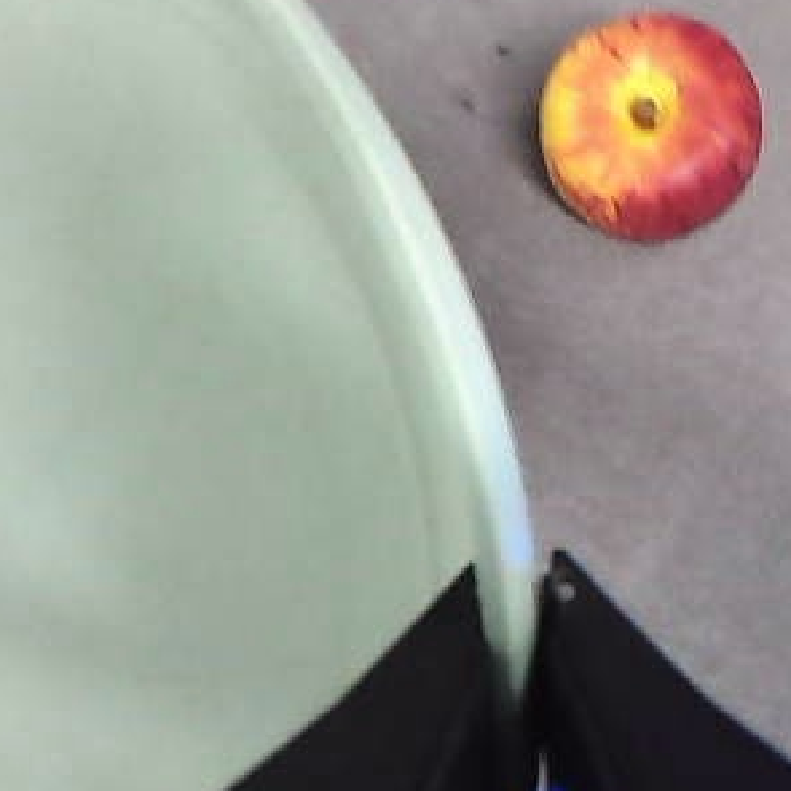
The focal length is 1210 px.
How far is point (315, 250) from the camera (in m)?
0.140
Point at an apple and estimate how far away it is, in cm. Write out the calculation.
Position in the image: (652, 111)
Endpoints: (650, 14), (650, 239)
Span in the image = 239 - 14 = 225 px
Physical span ≈ 7.0 cm
Depth = focal length * physical span / span in the image = 1210 * 7.0 / 225 = 37.6 cm
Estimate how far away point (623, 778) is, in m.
0.085
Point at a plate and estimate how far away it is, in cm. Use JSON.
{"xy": [81, 424], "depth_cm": 18.1}
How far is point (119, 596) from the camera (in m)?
0.185
